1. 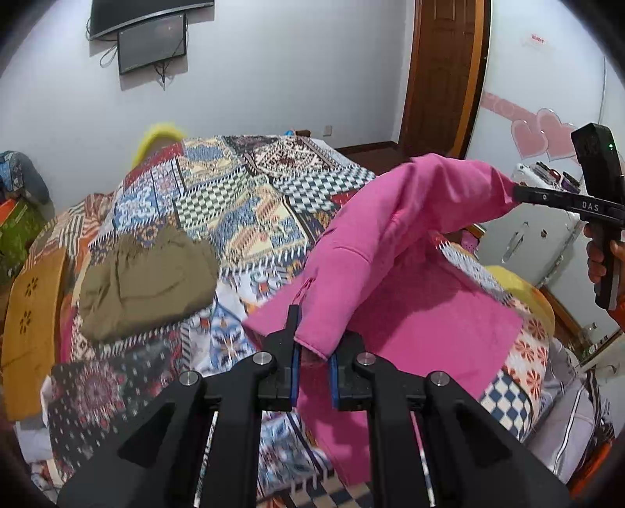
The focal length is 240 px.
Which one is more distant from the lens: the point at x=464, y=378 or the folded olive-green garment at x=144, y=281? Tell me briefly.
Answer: Looks like the folded olive-green garment at x=144, y=281.
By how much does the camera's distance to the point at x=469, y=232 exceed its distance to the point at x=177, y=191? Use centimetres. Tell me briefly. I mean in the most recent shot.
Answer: Around 75cm deeper.
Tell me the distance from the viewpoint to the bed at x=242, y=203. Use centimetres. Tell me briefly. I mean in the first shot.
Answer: 41cm from the camera.
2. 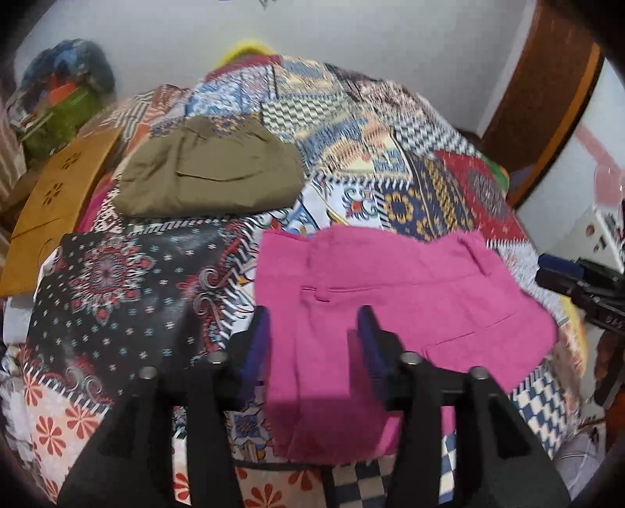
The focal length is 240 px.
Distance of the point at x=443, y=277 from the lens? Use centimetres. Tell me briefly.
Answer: Around 17cm.
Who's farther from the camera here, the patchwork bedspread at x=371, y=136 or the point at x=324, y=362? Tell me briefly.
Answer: The more distant is the patchwork bedspread at x=371, y=136.
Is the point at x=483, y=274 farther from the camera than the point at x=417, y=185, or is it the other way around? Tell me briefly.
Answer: Probably the point at x=417, y=185.
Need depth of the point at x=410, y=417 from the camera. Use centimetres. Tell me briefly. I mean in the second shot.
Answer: Depth: 5cm.
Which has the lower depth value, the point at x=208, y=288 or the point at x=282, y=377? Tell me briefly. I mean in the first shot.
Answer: The point at x=282, y=377 is closer.
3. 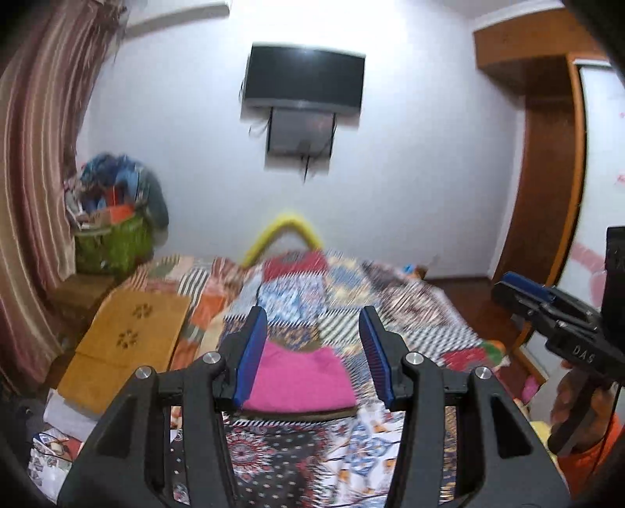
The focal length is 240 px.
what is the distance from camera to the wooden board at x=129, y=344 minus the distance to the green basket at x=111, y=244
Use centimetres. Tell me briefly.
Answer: Roughly -51cm.
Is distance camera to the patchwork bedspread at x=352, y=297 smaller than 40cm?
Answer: no
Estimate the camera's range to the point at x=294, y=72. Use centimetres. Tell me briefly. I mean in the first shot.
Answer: 131cm.
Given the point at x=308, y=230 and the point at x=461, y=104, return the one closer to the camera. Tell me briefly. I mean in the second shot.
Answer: The point at x=308, y=230 is closer to the camera.
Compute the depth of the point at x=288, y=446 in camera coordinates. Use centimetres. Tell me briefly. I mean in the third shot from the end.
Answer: Somewhere near 16cm.
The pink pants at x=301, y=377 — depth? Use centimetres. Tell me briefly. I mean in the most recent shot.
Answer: Somewhere near 42cm.
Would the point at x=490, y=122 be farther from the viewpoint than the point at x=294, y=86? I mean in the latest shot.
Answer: yes
